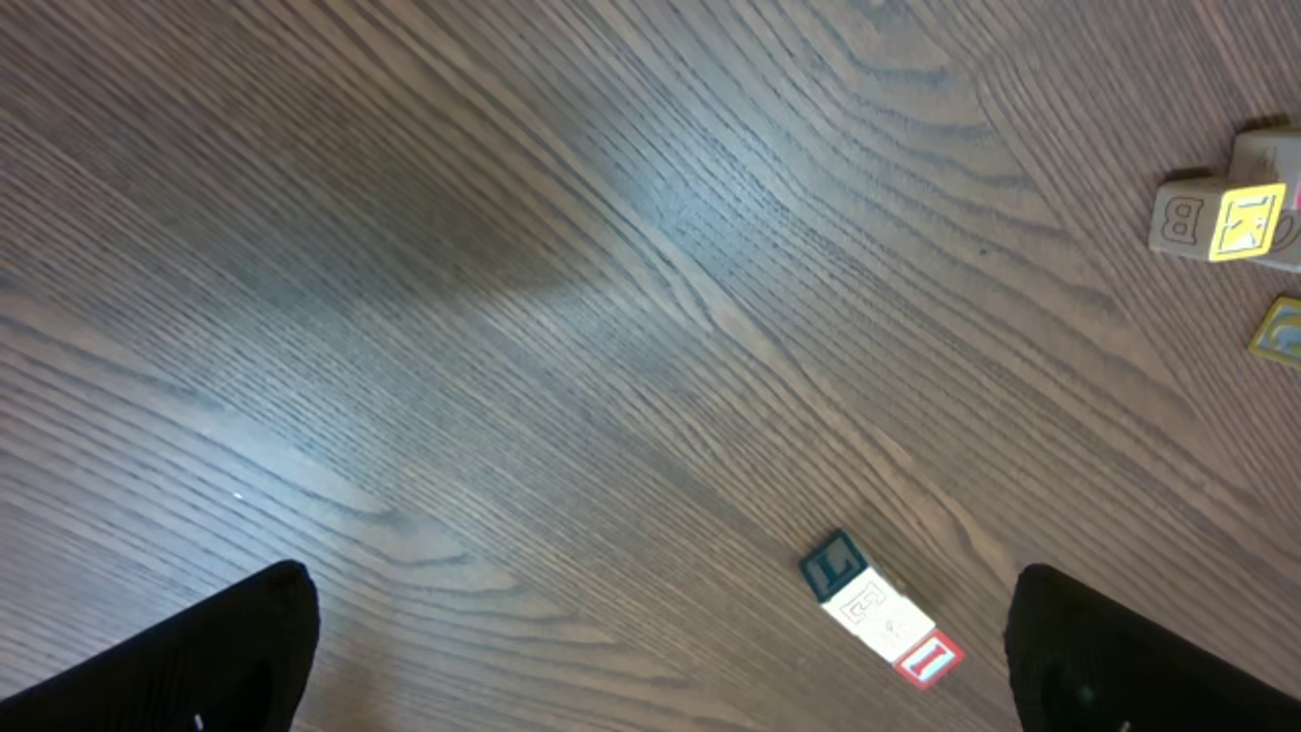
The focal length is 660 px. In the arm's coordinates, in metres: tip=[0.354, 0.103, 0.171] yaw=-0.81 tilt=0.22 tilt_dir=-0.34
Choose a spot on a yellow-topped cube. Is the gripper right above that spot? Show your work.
Yellow-topped cube: pixel (1212, 216)
Where the gripper would land: (561, 296)
Gap right in the picture ~ 0.264 m
Gap up in the picture ~ 0.032 m
Picture right, in the arm's axes = (cos(yaw), sin(yaw)) = (cos(-0.81), sin(-0.81)) = (0.689, -0.724)
Picture up, in the arm's axes = (-sin(yaw), cos(yaw)) = (0.724, 0.689)
Move = gap right * picture right + gap up * picture up = 0.264 * (0.689, -0.724) + 0.032 * (0.724, 0.689) = (0.205, -0.169) m
Target = tip + move = (0.354, 0.103) + (0.205, -0.169) = (0.559, -0.066) m
Length of the move = sqrt(0.205**2 + (-0.169)**2) = 0.266 m
Lined up (within 0.02 m)? 0.266 >= 0.02, so no
